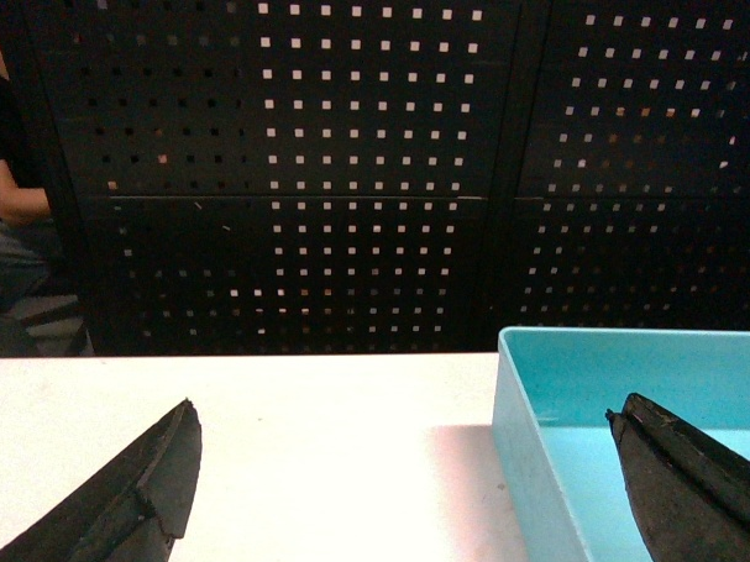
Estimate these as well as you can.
1. Tell me how the hand must move, in its own frame, to be at the blue box. Report lengths in centimetres.
Head 9.5 centimetres to the right, 15.4 centimetres down and 15.1 centimetres forward.
